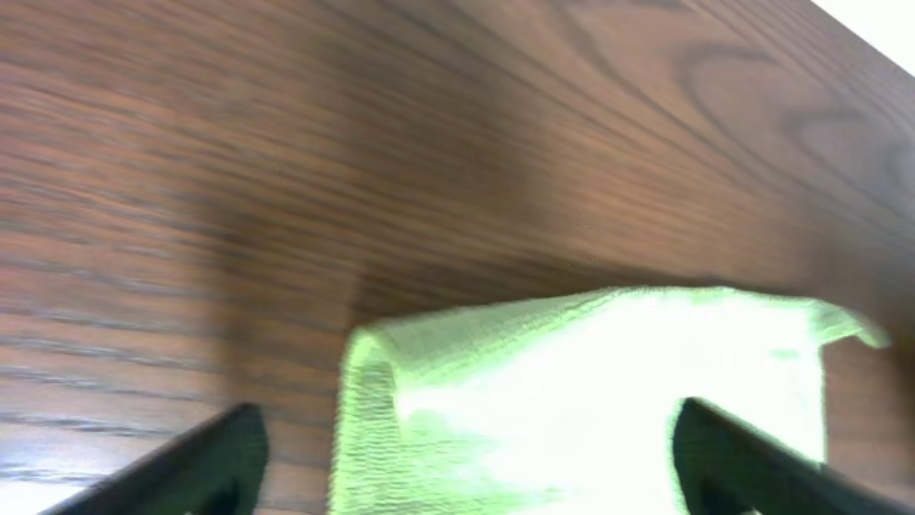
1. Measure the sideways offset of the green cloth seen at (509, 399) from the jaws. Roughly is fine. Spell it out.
right two centimetres
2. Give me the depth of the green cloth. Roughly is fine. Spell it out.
twenty centimetres
